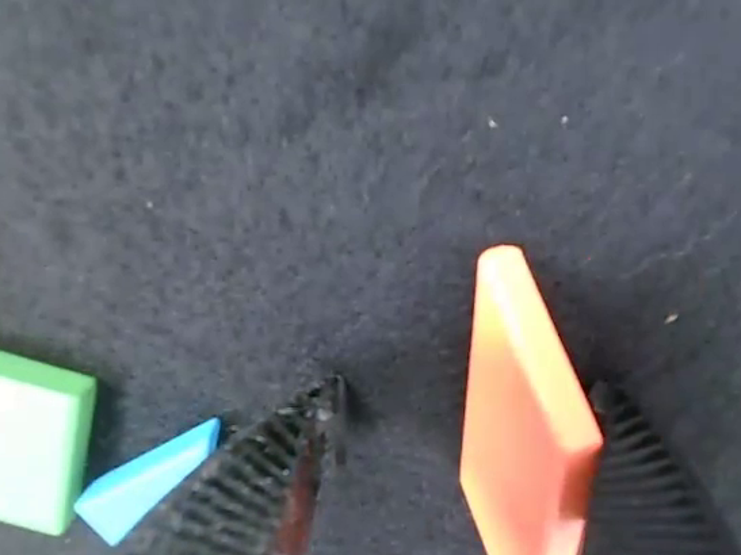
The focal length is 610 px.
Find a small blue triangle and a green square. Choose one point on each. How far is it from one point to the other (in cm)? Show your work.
Small blue triangle: at (146, 481), depth ≈ 12.2 cm
Green square: at (16, 433), depth ≈ 11.7 cm
Offset across the image ≈ 2.5 cm
Depth offset = 12.2 - 11.7 = 0.5 cm
Total distance = √(offset across the image² + depth offset²) = √(2.5² + 0.5²) = 2.5 cm
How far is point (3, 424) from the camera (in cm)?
11.6
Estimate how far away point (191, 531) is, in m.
0.087
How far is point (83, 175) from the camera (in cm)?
10.5
